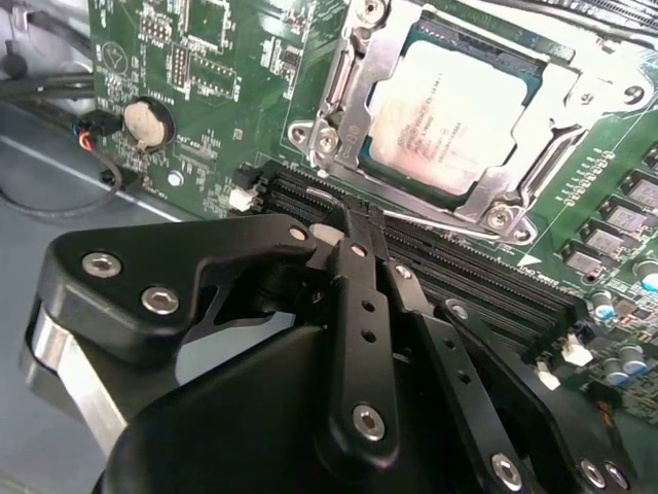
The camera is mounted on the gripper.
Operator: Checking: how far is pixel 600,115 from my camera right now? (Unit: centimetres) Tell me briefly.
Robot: Somewhere near 12.3 centimetres.
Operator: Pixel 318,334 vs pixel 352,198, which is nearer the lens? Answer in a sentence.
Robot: The closer one is pixel 318,334.
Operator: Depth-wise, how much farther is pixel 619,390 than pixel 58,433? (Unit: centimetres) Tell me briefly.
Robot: 6.2 centimetres.
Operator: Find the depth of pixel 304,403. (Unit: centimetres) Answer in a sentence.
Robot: I'd estimate 6.9 centimetres.
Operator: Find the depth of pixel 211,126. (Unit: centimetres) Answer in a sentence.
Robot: I'd say 17.1 centimetres.
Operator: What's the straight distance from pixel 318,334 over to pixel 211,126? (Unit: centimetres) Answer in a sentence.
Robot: They're about 11.9 centimetres apart.
